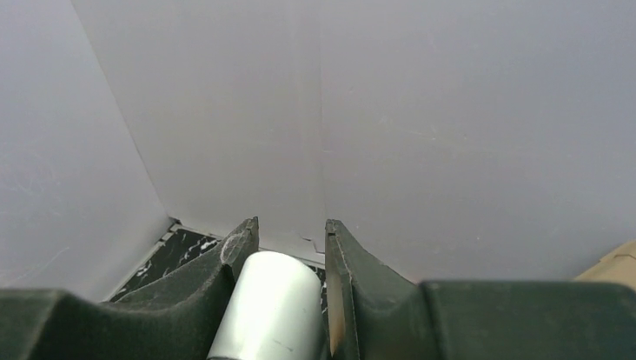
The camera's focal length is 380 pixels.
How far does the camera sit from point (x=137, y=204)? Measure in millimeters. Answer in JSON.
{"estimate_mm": 791}
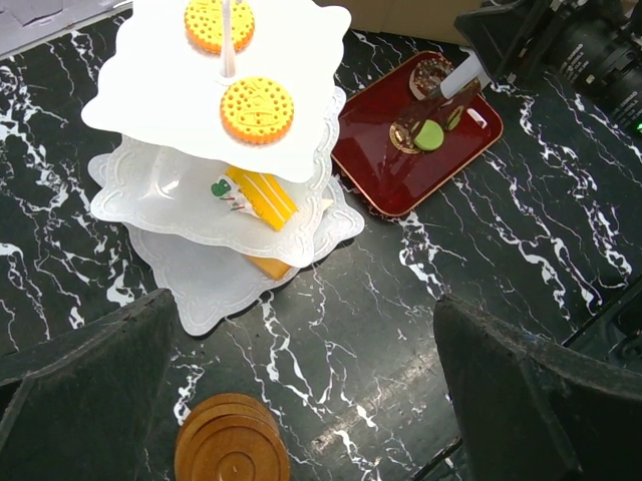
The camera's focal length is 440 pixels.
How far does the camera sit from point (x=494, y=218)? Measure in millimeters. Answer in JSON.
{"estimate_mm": 594}
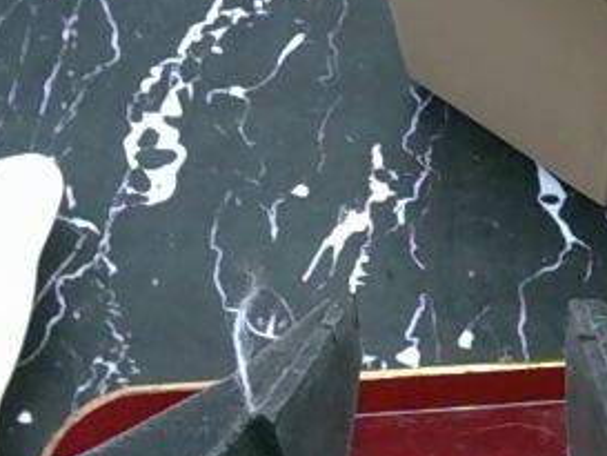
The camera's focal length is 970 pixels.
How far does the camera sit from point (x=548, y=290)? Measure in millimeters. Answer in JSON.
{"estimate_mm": 346}
